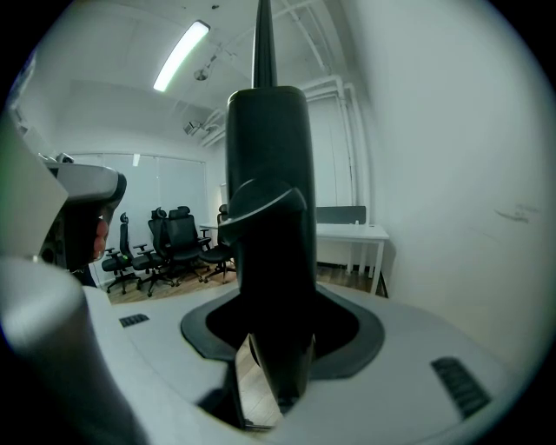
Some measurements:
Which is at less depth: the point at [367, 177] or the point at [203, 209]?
the point at [367, 177]
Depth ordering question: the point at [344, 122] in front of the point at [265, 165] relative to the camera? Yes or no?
no
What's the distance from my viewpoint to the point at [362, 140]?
approx. 146 centimeters
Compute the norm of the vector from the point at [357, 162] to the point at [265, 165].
approx. 204 centimeters
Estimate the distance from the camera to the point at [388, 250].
approx. 128 centimeters
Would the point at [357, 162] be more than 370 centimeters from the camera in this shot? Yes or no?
no
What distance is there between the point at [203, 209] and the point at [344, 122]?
approx. 344 centimeters
